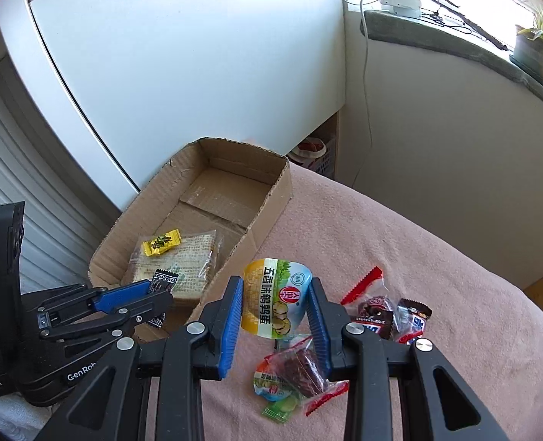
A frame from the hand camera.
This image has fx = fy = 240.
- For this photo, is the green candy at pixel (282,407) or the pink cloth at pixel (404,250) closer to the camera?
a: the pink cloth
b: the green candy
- b: the green candy
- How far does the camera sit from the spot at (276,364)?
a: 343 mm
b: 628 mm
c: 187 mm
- c: 187 mm
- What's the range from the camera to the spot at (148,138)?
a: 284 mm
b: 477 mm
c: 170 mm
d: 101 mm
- a: 284 mm
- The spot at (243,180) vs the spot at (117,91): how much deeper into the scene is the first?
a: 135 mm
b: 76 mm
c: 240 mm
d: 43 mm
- a: 135 mm
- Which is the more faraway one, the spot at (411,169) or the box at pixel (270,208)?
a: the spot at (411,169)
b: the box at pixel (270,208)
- a: the spot at (411,169)
